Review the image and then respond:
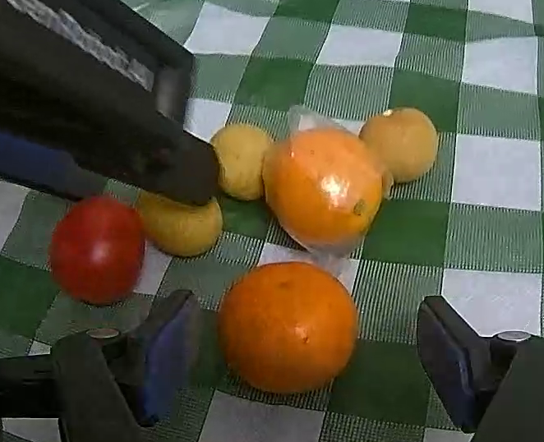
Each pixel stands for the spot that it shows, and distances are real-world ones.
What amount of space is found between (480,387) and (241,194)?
132 mm

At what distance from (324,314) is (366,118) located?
10.1 cm

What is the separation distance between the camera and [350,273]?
0.200m

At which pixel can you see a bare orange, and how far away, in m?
(288,327), 0.159 m

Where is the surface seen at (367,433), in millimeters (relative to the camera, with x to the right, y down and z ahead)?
(26, 60, 164)

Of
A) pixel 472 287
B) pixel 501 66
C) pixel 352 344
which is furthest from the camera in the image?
pixel 501 66

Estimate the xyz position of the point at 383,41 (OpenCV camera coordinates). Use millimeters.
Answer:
(49, -79, 260)

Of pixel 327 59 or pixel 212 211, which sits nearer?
pixel 212 211

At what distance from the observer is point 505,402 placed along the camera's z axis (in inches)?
2.98

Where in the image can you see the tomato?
(95, 249)

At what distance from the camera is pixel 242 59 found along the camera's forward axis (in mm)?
259

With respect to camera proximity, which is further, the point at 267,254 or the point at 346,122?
the point at 346,122

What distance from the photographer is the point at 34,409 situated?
90 millimetres

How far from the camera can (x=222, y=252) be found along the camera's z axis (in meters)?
0.207

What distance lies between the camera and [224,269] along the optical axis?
0.203m

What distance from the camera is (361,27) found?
10.50 inches

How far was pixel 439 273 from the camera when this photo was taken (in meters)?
0.195

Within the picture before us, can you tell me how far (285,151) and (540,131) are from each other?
10.4 centimetres

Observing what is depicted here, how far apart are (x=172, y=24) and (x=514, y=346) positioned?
0.748 ft
